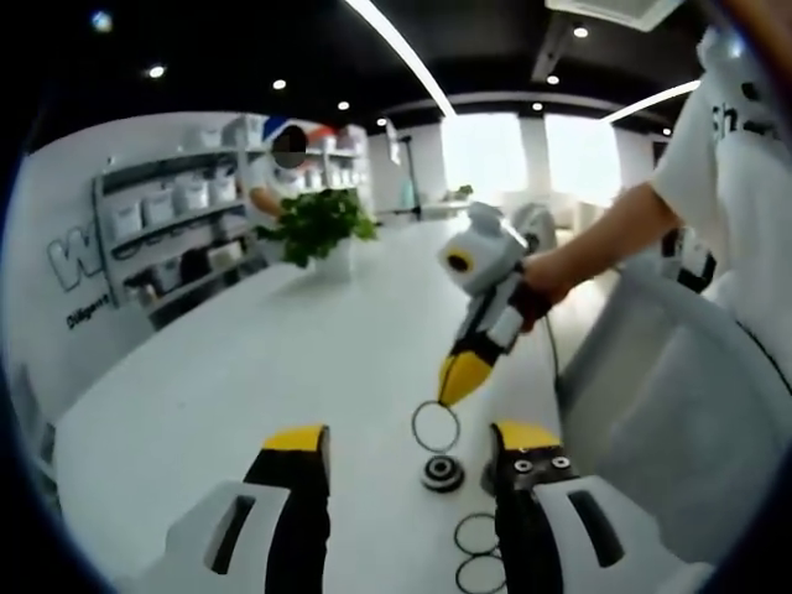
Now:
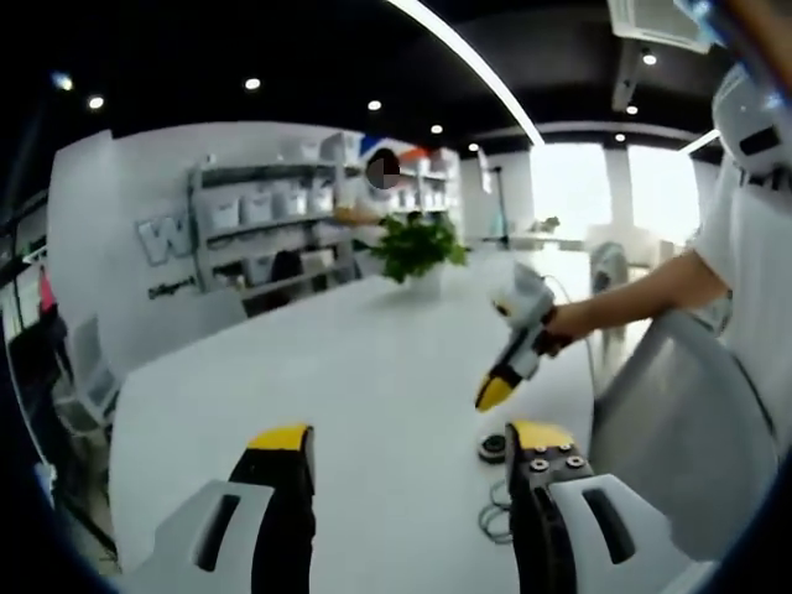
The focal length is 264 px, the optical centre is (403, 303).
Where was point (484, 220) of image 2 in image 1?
[394, 194]
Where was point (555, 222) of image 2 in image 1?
[468, 190]
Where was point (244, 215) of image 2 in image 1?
[147, 218]
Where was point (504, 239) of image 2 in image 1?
[416, 210]
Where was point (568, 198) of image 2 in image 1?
[481, 167]
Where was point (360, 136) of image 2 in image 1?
[264, 118]
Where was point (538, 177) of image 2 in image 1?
[450, 148]
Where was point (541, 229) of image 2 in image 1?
[454, 198]
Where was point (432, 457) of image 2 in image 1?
[366, 493]
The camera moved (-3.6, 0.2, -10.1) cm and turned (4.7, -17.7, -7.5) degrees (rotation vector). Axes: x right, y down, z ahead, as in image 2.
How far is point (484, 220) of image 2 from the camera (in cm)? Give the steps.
Same point in image 1: (394, 194)
Lens distortion: small
Without the rotation = (394, 194) rotated by (-4.7, 17.7, 7.5) degrees = (490, 219)
Parallax in x = 490 − 484 = 6 px, too small to triangulate
Depth ≈ 479.1 cm
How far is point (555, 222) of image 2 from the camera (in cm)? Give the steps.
Same point in image 1: (468, 190)
Lens distortion: too large to triangulate
Depth ≈ 366.6 cm
